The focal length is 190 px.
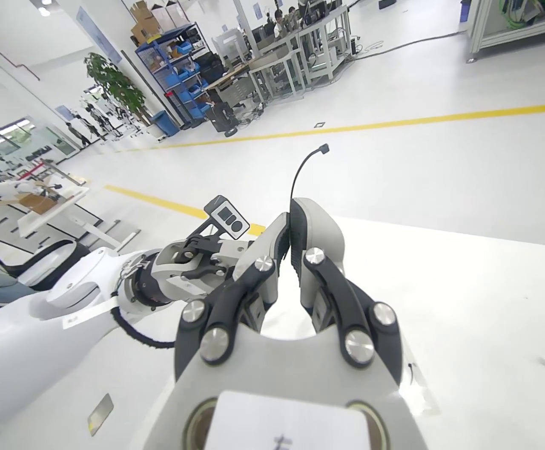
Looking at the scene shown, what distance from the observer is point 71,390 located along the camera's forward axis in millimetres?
1179

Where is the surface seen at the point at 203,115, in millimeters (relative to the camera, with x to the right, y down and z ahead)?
(-2077, -2304, 4587)

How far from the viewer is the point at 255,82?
11.887ft

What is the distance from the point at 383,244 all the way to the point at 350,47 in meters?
4.483

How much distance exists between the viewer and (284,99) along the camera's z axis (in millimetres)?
3658

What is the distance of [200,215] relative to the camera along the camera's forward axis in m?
2.027

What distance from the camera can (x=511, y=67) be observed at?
1791 mm

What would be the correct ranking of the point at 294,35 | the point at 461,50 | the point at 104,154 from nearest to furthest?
the point at 461,50 → the point at 294,35 → the point at 104,154

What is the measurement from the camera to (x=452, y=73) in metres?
2.096

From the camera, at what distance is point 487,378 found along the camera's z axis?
24.3cm

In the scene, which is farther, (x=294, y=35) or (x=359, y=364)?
(x=294, y=35)

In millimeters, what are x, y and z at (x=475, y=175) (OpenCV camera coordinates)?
(1178, -217, 1198)

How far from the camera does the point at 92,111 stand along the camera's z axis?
501.9 centimetres

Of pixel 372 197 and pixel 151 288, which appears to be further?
pixel 372 197

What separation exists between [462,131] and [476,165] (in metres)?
0.414

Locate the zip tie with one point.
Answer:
(294,175)

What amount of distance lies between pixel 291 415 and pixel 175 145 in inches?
201.62

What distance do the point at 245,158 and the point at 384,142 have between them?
1698mm
